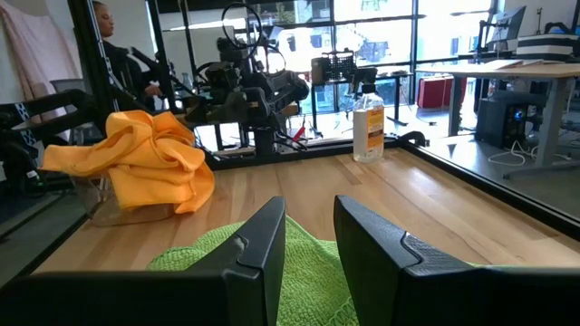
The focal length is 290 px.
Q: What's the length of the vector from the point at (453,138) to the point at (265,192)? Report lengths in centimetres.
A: Best guess: 351.5 centimetres.
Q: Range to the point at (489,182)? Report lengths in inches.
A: The camera is 20.5 inches from the point at (489,182).
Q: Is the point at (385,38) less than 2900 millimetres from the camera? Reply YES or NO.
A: NO.
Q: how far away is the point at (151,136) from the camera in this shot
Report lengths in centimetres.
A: It's about 49.4 centimetres away.
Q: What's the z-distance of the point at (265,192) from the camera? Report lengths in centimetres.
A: 60.6 centimetres from the camera.
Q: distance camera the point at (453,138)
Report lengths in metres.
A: Approximately 3.471 metres.
